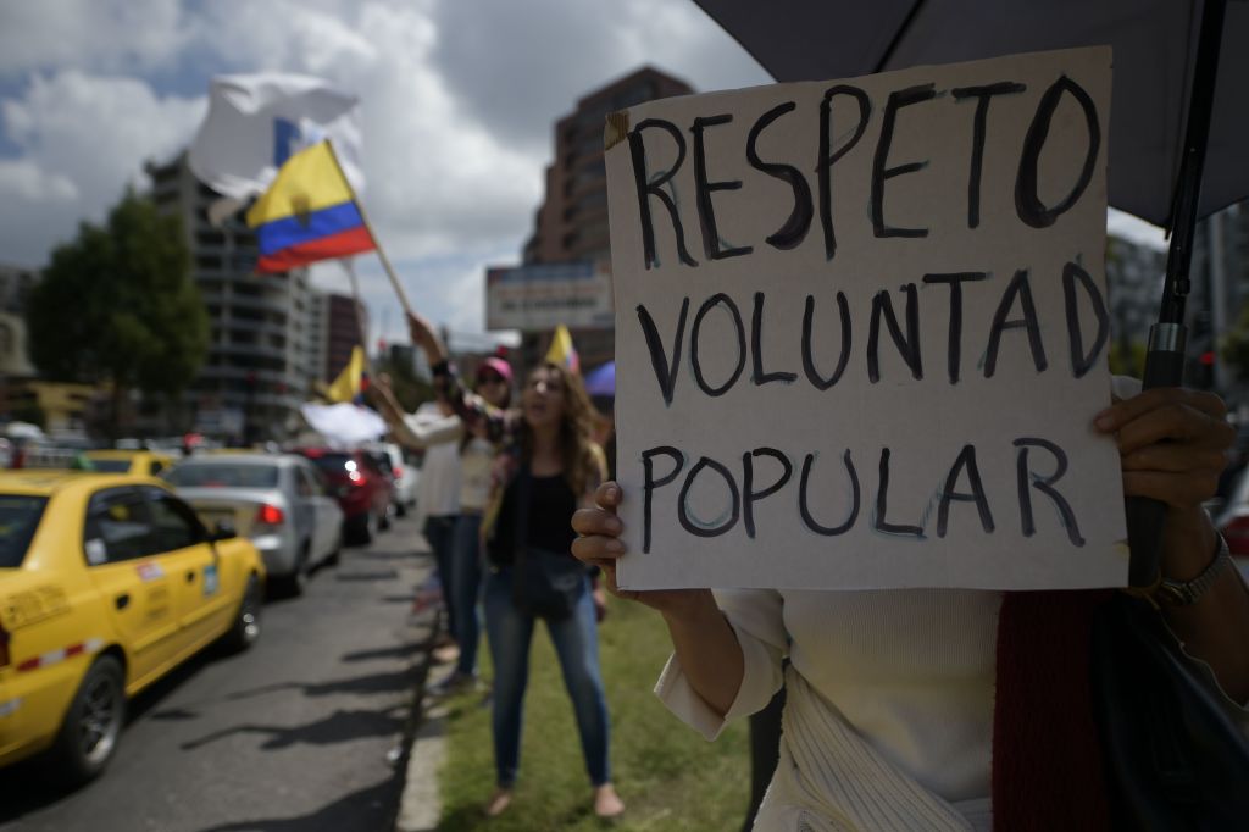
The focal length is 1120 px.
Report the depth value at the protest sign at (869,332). About 96.5 cm.
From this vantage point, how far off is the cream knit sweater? About 101.9 cm.
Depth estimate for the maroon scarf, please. About 94.4 cm.
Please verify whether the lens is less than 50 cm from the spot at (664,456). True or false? False.
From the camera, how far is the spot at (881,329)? About 96.2 cm.
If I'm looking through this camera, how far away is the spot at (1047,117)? About 93.2 cm.
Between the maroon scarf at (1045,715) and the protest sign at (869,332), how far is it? About 35.6 cm.
